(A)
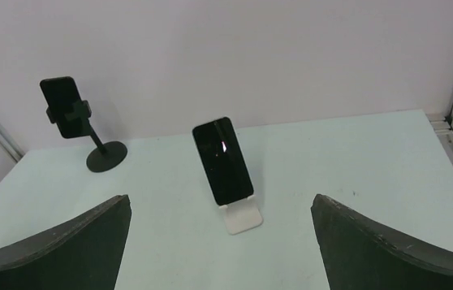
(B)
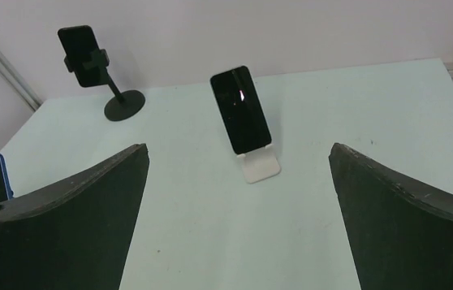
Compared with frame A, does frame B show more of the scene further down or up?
Down

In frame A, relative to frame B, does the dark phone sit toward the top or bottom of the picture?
Bottom

